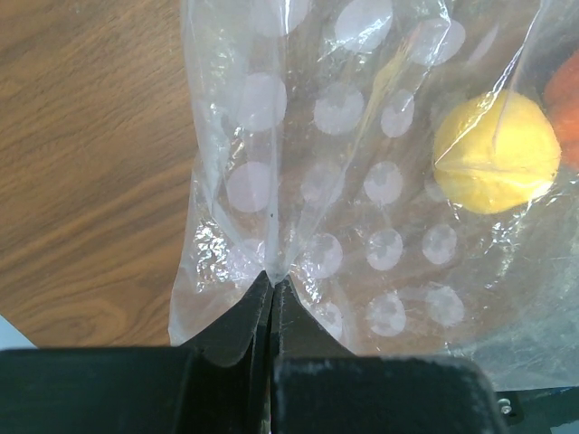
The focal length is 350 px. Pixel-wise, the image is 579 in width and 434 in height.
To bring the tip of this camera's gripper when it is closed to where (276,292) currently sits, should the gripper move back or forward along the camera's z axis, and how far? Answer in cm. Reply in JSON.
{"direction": "back", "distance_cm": 3.0}

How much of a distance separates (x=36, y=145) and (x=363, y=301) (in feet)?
0.80

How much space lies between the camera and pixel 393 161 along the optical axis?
22.3 cm

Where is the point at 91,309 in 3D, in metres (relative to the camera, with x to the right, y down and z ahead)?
(-0.168, 0.074, 0.288)

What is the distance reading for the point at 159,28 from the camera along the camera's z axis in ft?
0.65

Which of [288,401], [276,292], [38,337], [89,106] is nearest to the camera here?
[288,401]

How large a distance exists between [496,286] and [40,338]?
1.229 feet

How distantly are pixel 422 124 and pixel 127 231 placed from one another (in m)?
0.21

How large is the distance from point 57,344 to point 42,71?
229mm

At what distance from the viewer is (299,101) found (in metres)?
0.21

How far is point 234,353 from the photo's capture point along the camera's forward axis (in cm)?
6.9

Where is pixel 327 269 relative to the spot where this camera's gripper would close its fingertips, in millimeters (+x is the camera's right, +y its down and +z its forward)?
(30, 10, 93)

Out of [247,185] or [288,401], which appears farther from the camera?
[247,185]

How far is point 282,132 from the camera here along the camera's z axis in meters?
0.22

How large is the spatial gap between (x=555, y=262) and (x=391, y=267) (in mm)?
119

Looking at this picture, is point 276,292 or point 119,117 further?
point 119,117

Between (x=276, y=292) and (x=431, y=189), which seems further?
(x=431, y=189)

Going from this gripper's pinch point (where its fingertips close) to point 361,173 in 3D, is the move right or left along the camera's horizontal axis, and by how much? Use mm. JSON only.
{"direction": "right", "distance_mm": 51}

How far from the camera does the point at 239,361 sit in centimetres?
6.3

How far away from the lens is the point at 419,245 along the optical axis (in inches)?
9.41

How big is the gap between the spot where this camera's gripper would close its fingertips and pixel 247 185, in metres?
0.09

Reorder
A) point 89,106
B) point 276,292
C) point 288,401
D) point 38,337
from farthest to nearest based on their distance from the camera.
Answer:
point 38,337 → point 89,106 → point 276,292 → point 288,401

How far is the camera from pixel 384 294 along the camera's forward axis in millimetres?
251

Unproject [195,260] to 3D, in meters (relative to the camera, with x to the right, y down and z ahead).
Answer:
(-0.073, 0.030, 0.257)

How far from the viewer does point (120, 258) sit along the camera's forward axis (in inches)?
10.44

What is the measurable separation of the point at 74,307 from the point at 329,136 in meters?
0.25

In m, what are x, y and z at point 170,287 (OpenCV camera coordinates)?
(-0.098, 0.053, 0.276)
